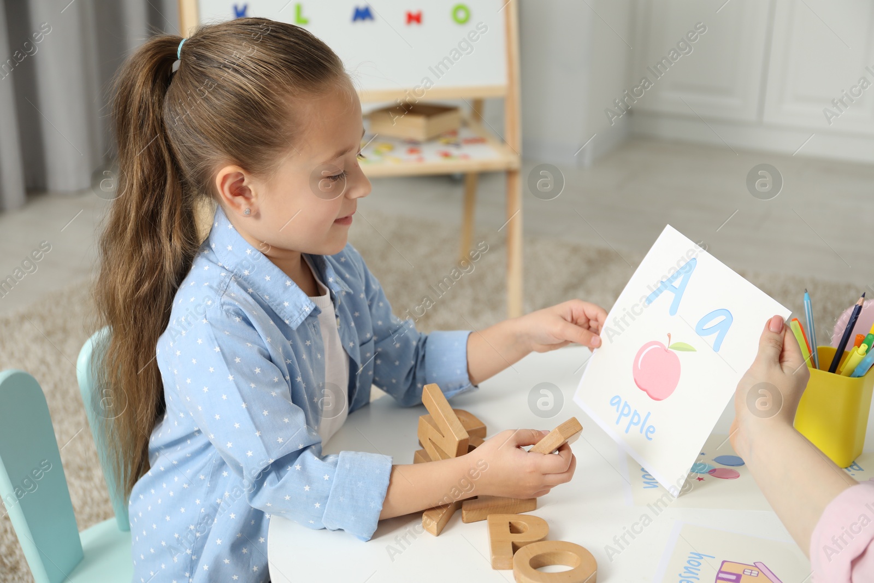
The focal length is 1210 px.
Question: Say the depth of the paper card on table at (673, 355).
1) 2.273 meters
2) 4.835 meters
3) 1.068 meters
4) 0.502 meters
Answer: 3

Question: How far does the colored pencil at (847, 334) lie from the point of view of this shot?
1) 0.464 meters
2) 0.702 meters
3) 1.063 meters
4) 0.306 meters
Answer: 3

Question: Checking: how far is the wooden letter at (441, 427) from my camera right now?
1) 1.073 meters
2) 1.761 meters
Answer: 1

Question: Does the blue pencil at (811, 328) sit beyond the 2 meters mark from the camera?
1) No
2) Yes
Answer: 1

